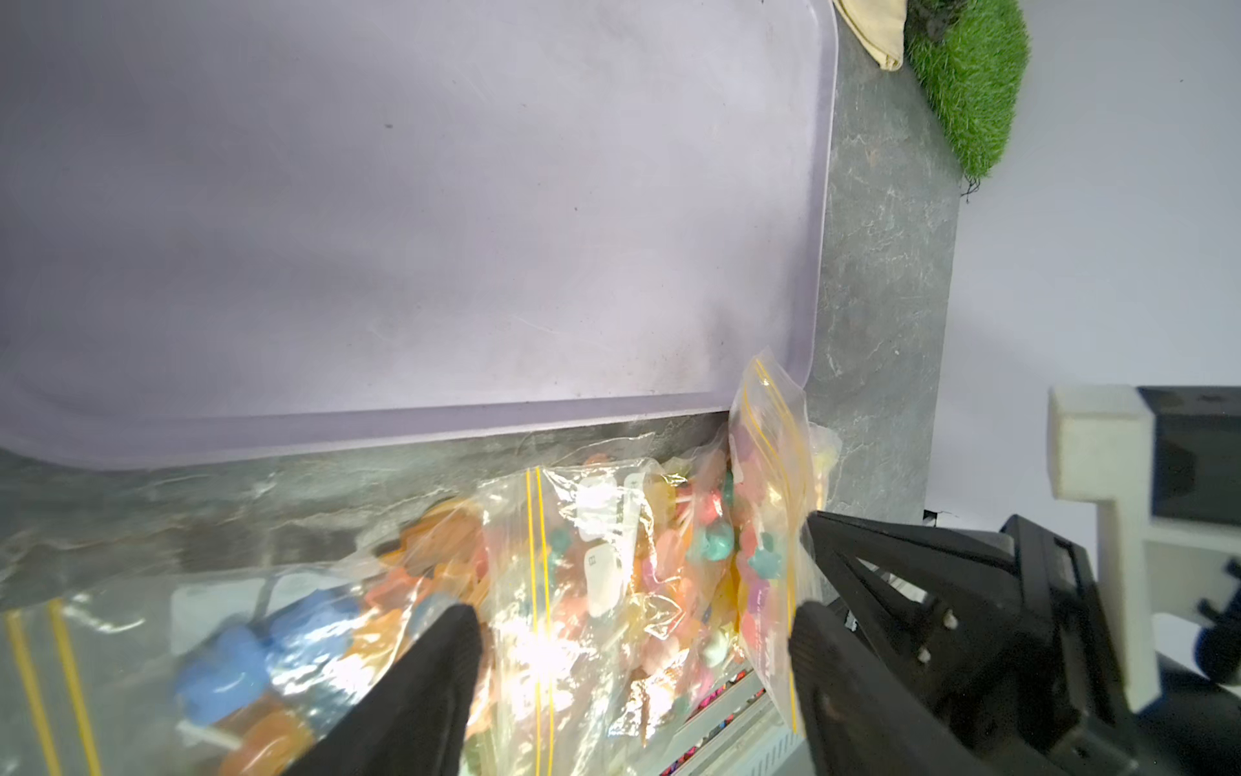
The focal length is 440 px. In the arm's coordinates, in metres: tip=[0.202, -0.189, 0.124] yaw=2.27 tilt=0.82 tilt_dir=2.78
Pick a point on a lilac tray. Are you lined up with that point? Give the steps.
Lilac tray: pixel (368, 222)
Spot straight below the gripper: (444, 499)
Error right in the image ≈ -0.022 m
Error up in the image ≈ 0.095 m
Image right, in the arm's axes = (cos(yaw), sin(yaw)) = (cos(2.27), sin(2.27)) = (-0.644, 0.765)
Image up, in the arm's axes = (-sin(yaw), cos(yaw)) = (-0.765, -0.644)
Move = error right × image right + error up × image up = -0.022 × (-0.644, 0.765) + 0.095 × (-0.765, -0.644) = (-0.059, -0.078) m
Goal = tip + move = (0.202, -0.189) + (-0.059, -0.078) = (0.143, -0.267) m
Distance to move = √((-0.059)² + (-0.078)²) = 0.098 m
Lined up (within 0.02 m)? 0.098 ≥ 0.02, so no
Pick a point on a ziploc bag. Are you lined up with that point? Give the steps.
Ziploc bag: pixel (769, 434)
Spot straight below the gripper: (444, 499)
Error right in the image ≈ 0.150 m
Error up in the image ≈ 0.009 m
Image right, in the arm's axes = (cos(yaw), sin(yaw)) = (cos(2.27), sin(2.27)) = (-0.644, 0.765)
Image up, in the arm's axes = (-sin(yaw), cos(yaw)) = (-0.765, -0.644)
Move = error right × image right + error up × image up = 0.150 × (-0.644, 0.765) + 0.009 × (-0.765, -0.644) = (-0.103, 0.109) m
Goal = tip + move = (0.202, -0.189) + (-0.103, 0.109) = (0.099, -0.080) m
Distance to move = √((-0.103)² + 0.109²) = 0.150 m
Lined up (within 0.02 m)? 0.150 ≥ 0.02, so no
